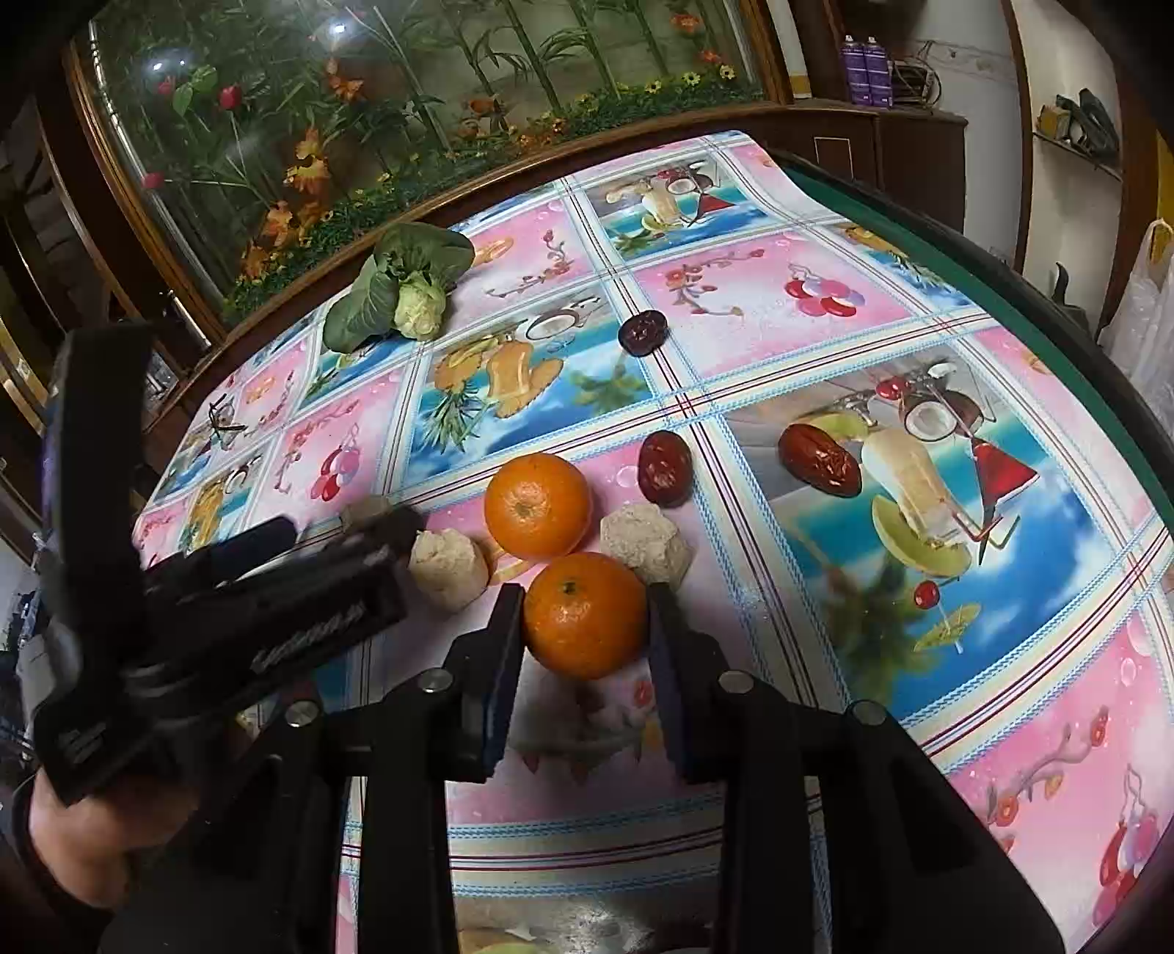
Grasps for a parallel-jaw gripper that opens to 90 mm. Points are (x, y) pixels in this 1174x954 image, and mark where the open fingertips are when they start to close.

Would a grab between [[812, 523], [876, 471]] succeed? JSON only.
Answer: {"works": false, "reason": "slips"}

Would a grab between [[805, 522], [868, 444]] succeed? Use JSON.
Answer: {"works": true}

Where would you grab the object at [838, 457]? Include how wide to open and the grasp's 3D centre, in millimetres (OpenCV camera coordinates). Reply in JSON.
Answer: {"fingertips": [[780, 498], [850, 440]], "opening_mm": 36, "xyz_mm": [77, -5, 132]}

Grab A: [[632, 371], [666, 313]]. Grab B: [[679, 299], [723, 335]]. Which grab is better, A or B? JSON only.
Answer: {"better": "A", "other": "misses"}

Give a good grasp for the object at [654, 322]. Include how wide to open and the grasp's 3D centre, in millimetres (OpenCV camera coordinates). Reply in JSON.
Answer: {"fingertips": [[585, 370], [702, 313]], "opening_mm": 65, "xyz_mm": [30, -68, 203]}

